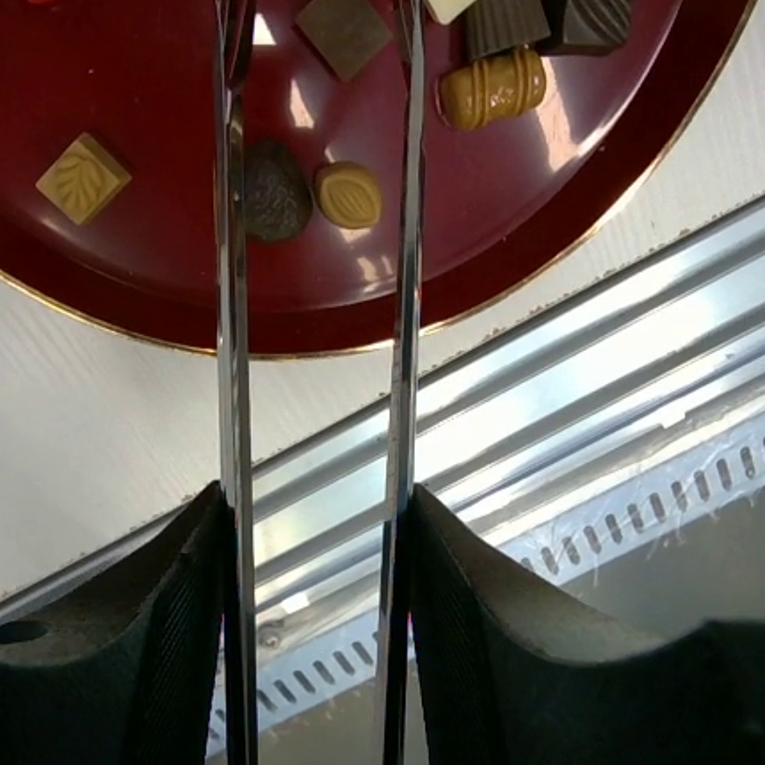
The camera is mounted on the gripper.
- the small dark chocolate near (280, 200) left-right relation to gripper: left
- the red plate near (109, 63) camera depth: 22.1 cm
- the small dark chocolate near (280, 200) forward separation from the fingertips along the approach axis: 12.1 cm
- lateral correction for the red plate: 6.6 cm left
